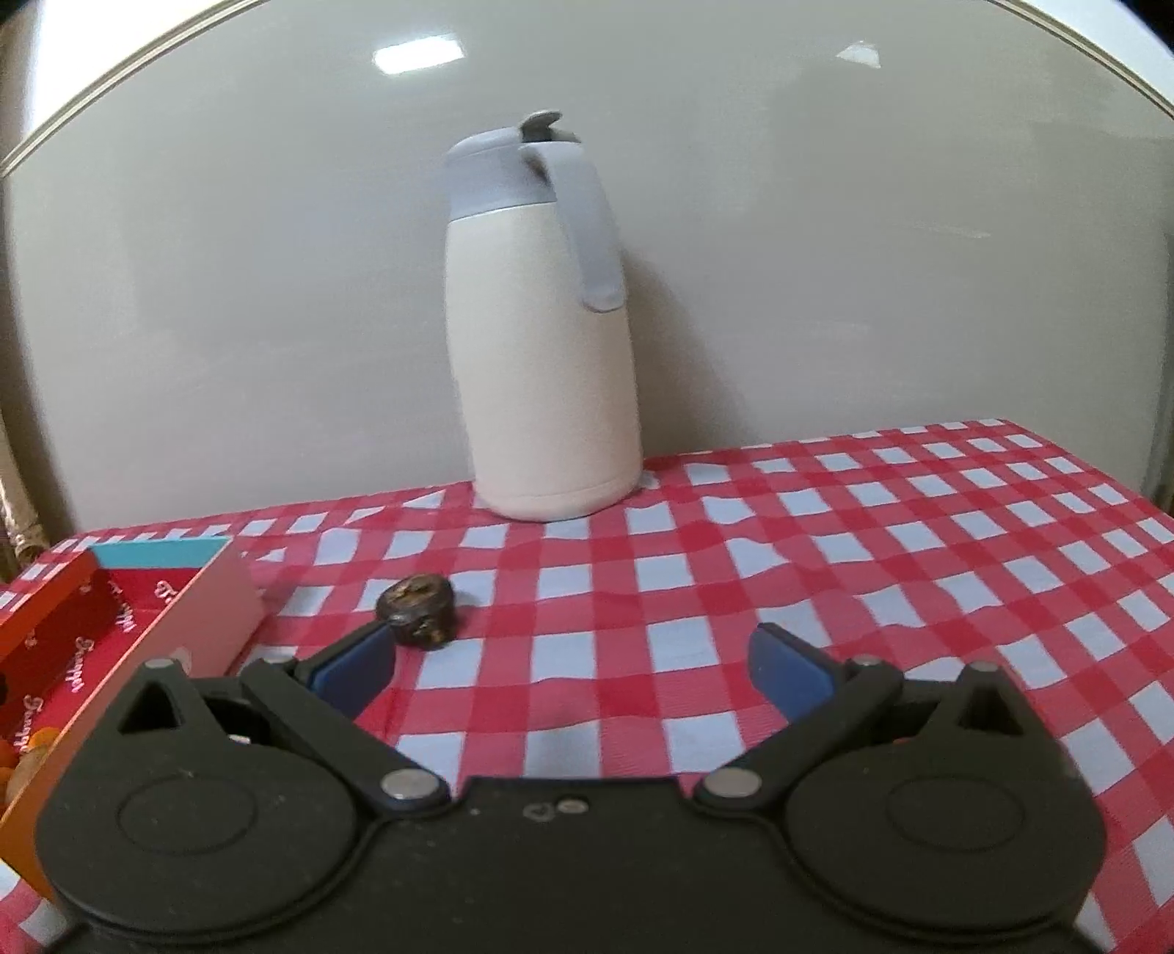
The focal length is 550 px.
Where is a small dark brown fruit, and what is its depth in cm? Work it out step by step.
Pixel: (416, 600)
Endpoints: (413, 575), (418, 647)
Span in pixels = √((418 - 413)² + (647 - 575)²) = 72 px
Actual span ≈ 3.7 cm
Distance from the camera = focal length × actual span / span in pixels = 550 × 3.7 / 72 = 28.3 cm
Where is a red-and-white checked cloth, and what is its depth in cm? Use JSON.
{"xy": [844, 558], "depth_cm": 28.8}
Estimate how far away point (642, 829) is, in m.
0.050
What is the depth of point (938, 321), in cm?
45.0
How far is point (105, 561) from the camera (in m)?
0.295
